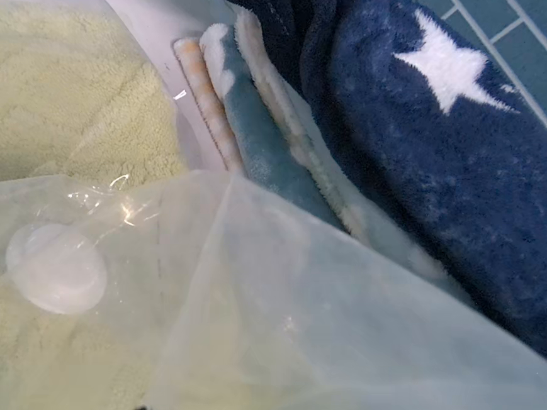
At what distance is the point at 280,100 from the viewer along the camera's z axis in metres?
0.341

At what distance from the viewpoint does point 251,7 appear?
1.086 ft

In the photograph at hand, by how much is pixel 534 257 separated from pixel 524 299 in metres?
0.023

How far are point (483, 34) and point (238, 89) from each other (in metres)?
0.393

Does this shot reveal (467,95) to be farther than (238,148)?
No

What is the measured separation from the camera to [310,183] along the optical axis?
0.337 m

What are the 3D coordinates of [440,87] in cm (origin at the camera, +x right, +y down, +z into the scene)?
(10.1, -7.2, 30.8)

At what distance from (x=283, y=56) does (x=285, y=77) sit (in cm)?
1.4

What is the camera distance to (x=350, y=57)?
28.3 cm

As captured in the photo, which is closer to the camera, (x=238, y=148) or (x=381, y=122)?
(x=381, y=122)

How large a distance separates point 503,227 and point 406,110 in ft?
0.261

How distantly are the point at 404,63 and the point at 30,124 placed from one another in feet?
0.777

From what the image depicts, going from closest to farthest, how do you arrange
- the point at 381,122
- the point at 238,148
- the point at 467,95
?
the point at 381,122
the point at 467,95
the point at 238,148

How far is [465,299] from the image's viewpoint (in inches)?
11.74

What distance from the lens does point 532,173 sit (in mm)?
311

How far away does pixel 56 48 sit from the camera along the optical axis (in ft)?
0.799

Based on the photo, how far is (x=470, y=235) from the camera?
27.1 cm

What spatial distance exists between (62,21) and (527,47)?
538 mm

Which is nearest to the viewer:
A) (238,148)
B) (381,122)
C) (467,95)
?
(381,122)

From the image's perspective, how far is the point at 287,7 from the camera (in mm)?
320

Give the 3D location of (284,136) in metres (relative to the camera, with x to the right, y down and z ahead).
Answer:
(0.005, -0.051, 0.347)

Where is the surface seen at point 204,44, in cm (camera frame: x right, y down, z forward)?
(-6.4, -13.7, 37.6)
